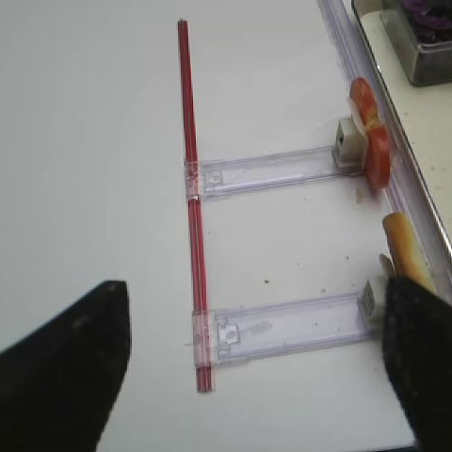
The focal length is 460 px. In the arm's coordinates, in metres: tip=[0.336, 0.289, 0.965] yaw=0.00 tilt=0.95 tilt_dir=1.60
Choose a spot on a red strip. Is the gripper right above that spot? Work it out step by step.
Red strip: pixel (194, 209)
Spot straight below the gripper: (268, 425)
Offset right in the picture ~ -0.058 m
Offset up in the picture ~ 0.167 m
Picture right, in the arm's axes = (cos(yaw), sin(yaw)) = (cos(0.00), sin(0.00)) = (1.000, 0.000)
Picture up, in the arm's axes = (-sin(yaw), cos(yaw)) = (0.000, 1.000)
Move = offset right * picture right + offset up * picture up = -0.058 * (1.000, 0.000) + 0.167 * (0.000, 1.000) = (-0.058, 0.167) m
New position = tip + move = (0.336, 0.289) + (-0.058, 0.167) = (0.278, 0.456) m
Length of the move = sqrt((-0.058)**2 + 0.167**2) = 0.177 m
Lined up (within 0.02 m)? 0.177 >= 0.02, so no
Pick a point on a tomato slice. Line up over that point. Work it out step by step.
Tomato slice: pixel (377, 169)
Spot straight below the gripper: (268, 425)
Offset right in the picture ~ 0.087 m
Offset up in the picture ~ 0.166 m
Picture right, in the arm's axes = (cos(yaw), sin(yaw)) = (cos(0.00), sin(0.00)) = (1.000, 0.000)
Picture up, in the arm's axes = (-sin(yaw), cos(yaw)) = (0.000, 1.000)
Move = offset right * picture right + offset up * picture up = 0.087 * (1.000, 0.000) + 0.166 * (0.000, 1.000) = (0.087, 0.166) m
New position = tip + move = (0.336, 0.289) + (0.087, 0.166) = (0.423, 0.455) m
Length of the move = sqrt(0.087**2 + 0.166**2) = 0.187 m
Lined up to begin with (within 0.02 m)? 0.187 >= 0.02, so no
